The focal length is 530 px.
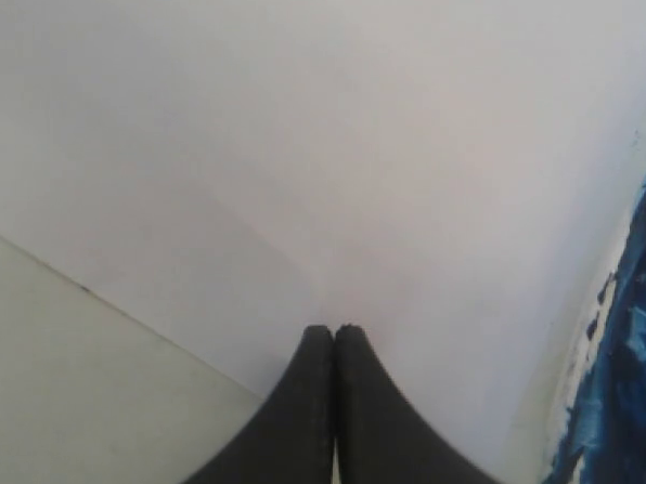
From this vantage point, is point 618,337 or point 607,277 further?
point 618,337

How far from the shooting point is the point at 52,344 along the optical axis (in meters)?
0.108

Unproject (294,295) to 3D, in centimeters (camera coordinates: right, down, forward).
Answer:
(-0.7, 1.3, 13.0)

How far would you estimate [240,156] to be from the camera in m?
0.127

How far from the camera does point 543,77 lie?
0.170 meters

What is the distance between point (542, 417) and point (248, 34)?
132 millimetres

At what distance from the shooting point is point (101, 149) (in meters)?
0.115

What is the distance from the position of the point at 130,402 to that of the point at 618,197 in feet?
0.522

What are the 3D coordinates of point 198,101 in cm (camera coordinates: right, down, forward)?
(-2.9, -3.3, 12.5)

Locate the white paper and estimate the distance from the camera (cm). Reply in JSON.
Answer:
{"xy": [360, 151], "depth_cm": 14.1}

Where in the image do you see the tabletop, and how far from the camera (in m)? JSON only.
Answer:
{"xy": [79, 422], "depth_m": 0.109}

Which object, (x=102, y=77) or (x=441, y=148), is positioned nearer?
(x=102, y=77)

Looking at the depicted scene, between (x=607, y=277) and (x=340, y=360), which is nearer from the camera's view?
(x=340, y=360)

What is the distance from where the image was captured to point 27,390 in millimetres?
106

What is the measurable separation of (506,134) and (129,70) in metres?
0.108

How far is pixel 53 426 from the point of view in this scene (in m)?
0.107

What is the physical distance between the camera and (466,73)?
157mm

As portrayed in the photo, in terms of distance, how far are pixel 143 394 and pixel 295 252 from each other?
0.150 feet

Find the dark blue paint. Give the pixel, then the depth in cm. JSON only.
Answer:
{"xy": [631, 379], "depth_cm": 16.3}

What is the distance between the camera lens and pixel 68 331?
0.110 m
